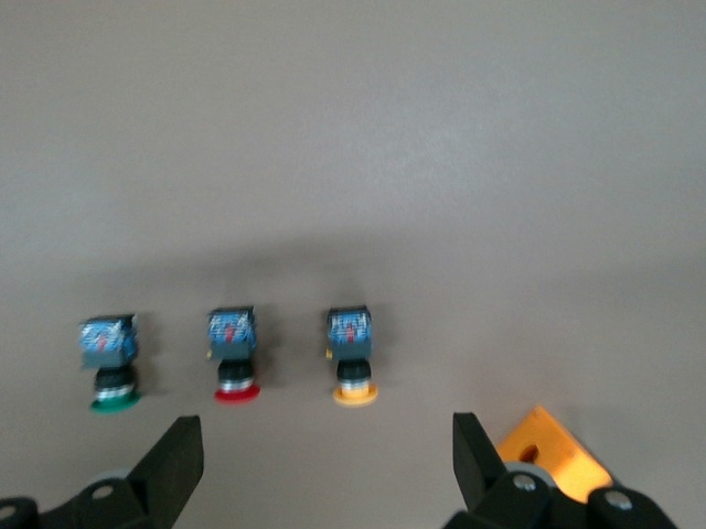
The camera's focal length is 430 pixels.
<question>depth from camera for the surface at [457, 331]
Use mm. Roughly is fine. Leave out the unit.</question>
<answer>376</answer>
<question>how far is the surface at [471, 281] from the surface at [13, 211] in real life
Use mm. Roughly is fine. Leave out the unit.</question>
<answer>395</answer>
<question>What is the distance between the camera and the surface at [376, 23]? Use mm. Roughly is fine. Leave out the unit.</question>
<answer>336</answer>
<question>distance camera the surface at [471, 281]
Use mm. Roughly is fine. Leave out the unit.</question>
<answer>369</answer>
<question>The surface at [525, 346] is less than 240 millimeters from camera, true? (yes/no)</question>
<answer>No.</answer>
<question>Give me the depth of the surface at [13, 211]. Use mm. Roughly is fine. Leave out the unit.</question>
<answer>359</answer>
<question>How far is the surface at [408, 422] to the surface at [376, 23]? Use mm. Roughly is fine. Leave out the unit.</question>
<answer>341</answer>
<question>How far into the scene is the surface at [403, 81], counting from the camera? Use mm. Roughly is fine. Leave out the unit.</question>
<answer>343</answer>
